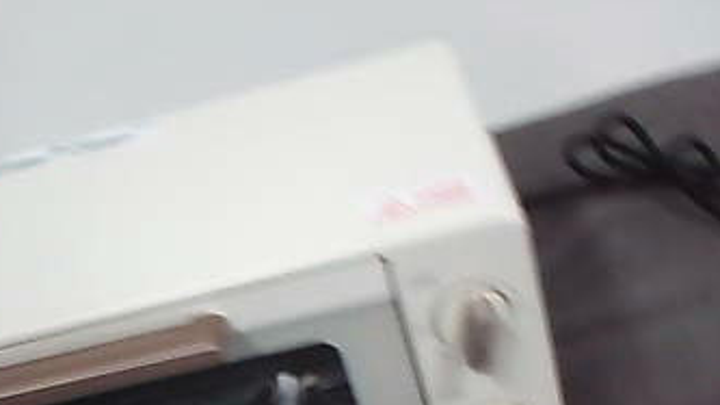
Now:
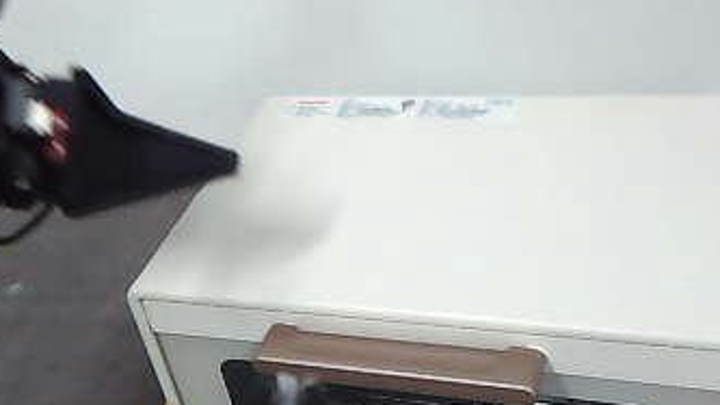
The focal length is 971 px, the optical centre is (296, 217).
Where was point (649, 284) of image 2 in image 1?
[297, 227]
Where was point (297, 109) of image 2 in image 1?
out of view
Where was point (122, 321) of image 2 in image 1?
out of view
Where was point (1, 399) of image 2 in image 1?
out of view
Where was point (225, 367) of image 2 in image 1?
out of view
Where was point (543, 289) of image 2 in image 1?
[207, 258]
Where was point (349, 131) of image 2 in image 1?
[6, 187]
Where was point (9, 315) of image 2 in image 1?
out of view
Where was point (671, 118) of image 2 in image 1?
[294, 100]
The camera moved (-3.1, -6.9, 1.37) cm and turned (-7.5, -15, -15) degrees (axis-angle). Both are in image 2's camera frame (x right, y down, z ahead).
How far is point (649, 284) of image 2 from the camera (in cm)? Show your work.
Same point in image 1: (297, 227)
Lens distortion: small
Corrected for the turn = (297, 227) rotated by (7.5, 15, 15) degrees = (570, 132)
Shift in y = 132 - 284 = -152 px
Pixels from centre = 132 - 217 = -85 px
Depth = (focal length × move down - pixels from centre × move ahead) / shift = (971 × (-6.9) - (-85) × 1.37) / (-152) = (-6699.9 - (-116.45)) / (-152) = -6583.45 / (-152) = 43.3 cm
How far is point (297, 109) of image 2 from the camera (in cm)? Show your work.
Same point in image 1: out of view, so can't triangulate
Estimated depth ≈ 64.1 cm
